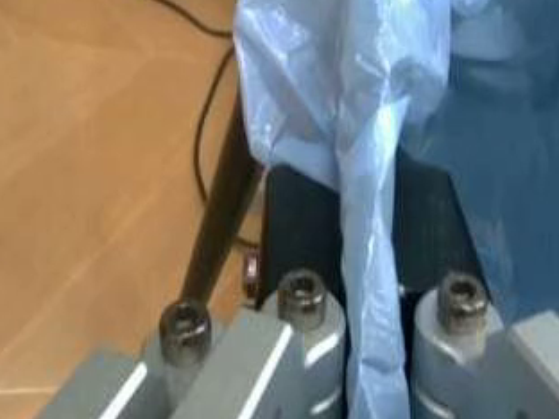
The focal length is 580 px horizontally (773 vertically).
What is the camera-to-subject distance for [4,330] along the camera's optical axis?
0.694 meters

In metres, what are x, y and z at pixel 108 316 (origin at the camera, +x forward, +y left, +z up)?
(0.733, 0.210, -0.098)

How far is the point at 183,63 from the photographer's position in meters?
0.923

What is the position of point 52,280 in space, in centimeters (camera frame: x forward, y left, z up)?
(73.1, 27.8, -6.4)

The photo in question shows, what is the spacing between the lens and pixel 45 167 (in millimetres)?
787

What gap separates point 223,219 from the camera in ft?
1.721

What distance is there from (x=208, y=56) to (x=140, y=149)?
0.181m

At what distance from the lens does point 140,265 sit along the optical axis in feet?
2.524

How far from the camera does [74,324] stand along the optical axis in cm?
71.8

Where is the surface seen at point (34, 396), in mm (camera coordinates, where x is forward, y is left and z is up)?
(672, 273, -156)

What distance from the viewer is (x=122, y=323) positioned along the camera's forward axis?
2.414ft

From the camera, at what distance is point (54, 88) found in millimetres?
839

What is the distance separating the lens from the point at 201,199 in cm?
83.4
